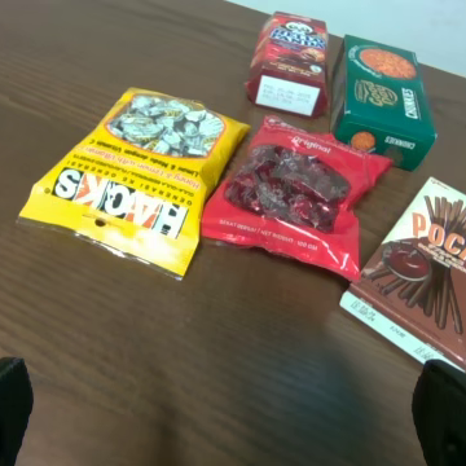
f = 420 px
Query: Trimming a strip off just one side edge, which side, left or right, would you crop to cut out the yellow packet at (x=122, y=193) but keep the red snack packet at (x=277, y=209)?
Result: left
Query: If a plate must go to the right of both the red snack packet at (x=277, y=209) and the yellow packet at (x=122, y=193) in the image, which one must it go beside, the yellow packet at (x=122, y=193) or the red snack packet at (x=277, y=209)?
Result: the red snack packet
